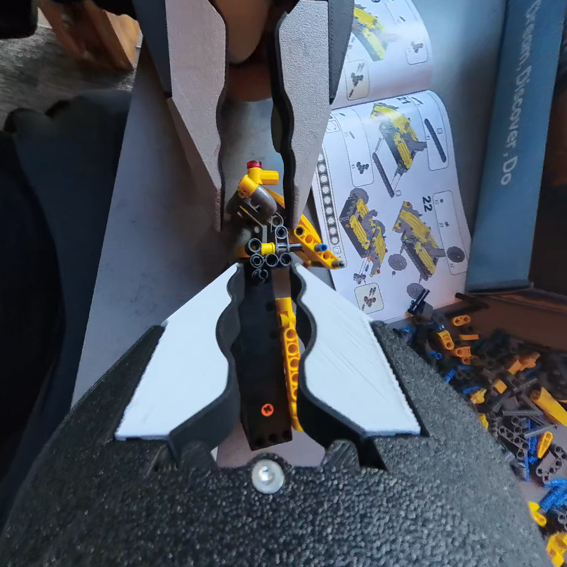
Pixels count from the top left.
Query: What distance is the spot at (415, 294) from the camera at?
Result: 24.0 centimetres.
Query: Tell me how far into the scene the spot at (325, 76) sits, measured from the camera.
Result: 14.4 centimetres.
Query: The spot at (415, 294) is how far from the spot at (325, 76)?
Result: 17.2 centimetres.
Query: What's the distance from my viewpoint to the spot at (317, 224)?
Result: 23.6 centimetres.
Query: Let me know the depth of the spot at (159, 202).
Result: 21.8 centimetres.
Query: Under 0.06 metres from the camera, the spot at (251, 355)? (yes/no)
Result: No.
